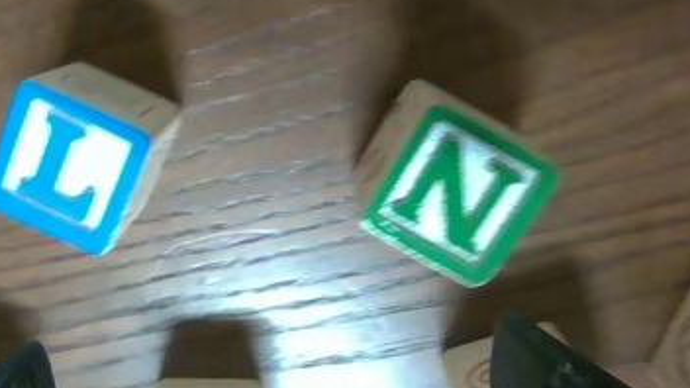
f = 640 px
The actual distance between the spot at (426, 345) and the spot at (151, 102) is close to 3.8 inches.
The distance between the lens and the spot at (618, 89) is 6.1 inches.
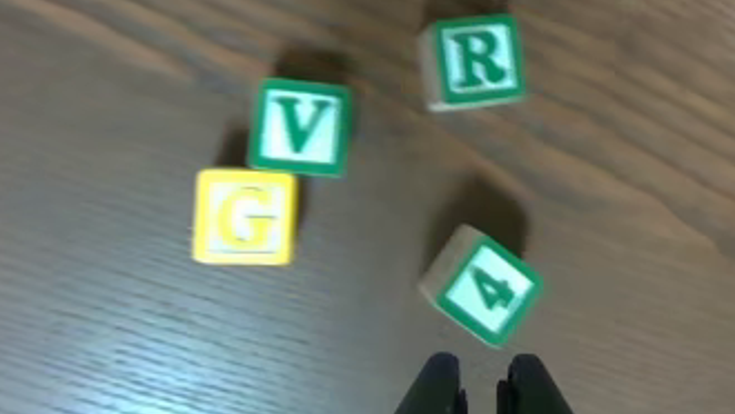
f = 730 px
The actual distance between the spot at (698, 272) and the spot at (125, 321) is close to 8.9 inches.
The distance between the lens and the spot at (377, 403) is 11.3 inches.
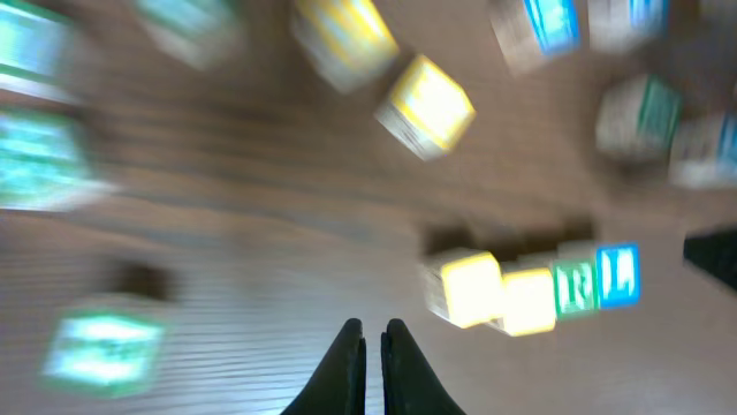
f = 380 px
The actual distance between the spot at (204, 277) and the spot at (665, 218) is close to 12.3 inches.
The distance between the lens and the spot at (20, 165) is 5.7 inches.
